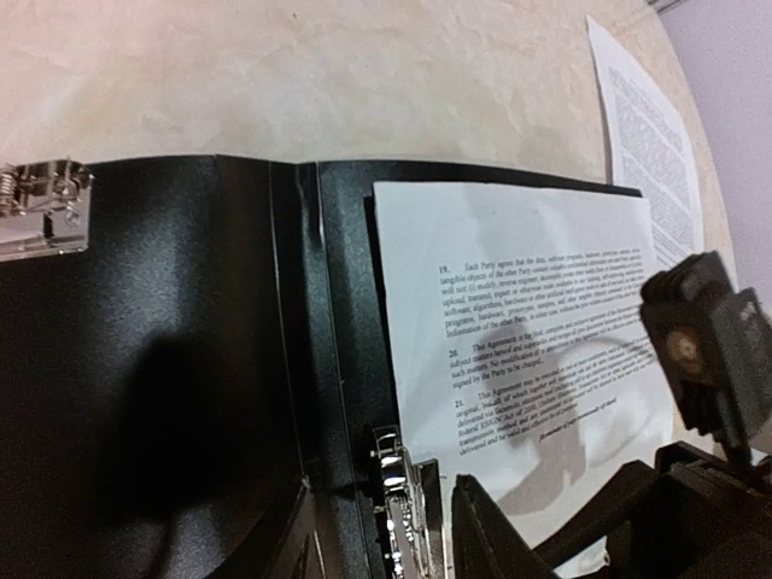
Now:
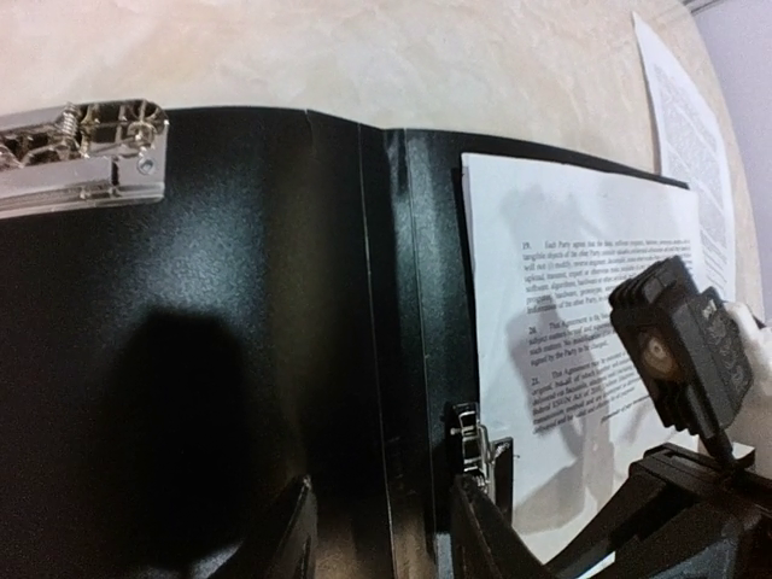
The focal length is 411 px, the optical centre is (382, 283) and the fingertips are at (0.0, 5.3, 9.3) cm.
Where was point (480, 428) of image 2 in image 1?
[403, 451]
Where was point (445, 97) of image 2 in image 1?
[364, 124]
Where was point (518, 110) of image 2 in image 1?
[445, 129]
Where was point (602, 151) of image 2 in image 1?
[542, 162]
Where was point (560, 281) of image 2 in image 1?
[484, 302]
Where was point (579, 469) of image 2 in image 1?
[518, 488]
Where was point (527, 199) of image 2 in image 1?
[446, 222]
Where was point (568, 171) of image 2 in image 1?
[494, 190]
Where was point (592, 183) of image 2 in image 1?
[522, 200]
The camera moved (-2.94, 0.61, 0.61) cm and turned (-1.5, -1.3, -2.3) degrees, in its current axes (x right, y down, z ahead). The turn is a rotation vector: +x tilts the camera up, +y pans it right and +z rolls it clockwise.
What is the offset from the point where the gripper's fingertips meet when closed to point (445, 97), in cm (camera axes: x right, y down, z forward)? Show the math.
Match in image 1: (364, 124)
Lens distortion: too large to triangulate
Depth ~ 16.8 cm
Right of the camera ~ 2.8 cm
Down from the camera ~ -8.2 cm
Offset = (right, down, depth) - fingertips = (2.8, -8.2, 16.8) - (0.0, 5.3, 9.3) = (2.8, -13.5, 7.5) cm
Would closing now pinch that exact spot? no
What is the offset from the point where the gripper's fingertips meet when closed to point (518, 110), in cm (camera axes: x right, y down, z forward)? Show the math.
Match in image 1: (445, 129)
Lens distortion: too large to triangulate
Depth ~ 18.9 cm
Right of the camera ~ 6.9 cm
Down from the camera ~ -8.8 cm
Offset = (right, down, depth) - fingertips = (6.9, -8.8, 18.9) - (0.0, 5.3, 9.3) = (6.9, -14.1, 9.6) cm
Would closing now pinch that exact spot? no
